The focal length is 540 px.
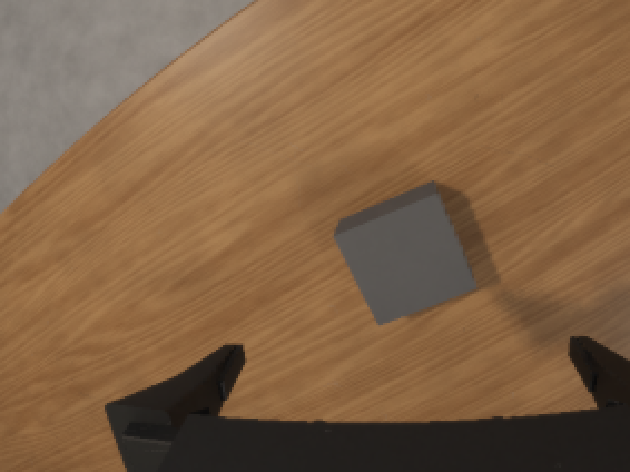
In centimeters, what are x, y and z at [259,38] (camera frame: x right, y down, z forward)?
(-3.4, -11.2, 29.4)

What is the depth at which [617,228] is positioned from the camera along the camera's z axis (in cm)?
29.4

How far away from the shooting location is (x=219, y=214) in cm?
33.4

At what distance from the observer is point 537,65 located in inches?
10.69

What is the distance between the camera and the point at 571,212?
29.6 cm

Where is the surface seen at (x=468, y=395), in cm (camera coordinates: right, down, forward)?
(10.3, 11.2, 34.9)

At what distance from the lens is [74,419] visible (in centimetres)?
42.2

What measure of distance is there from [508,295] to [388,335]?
0.267ft

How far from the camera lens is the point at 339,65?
0.29 m

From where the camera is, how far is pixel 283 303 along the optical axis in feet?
1.14

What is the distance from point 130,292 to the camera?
365 mm
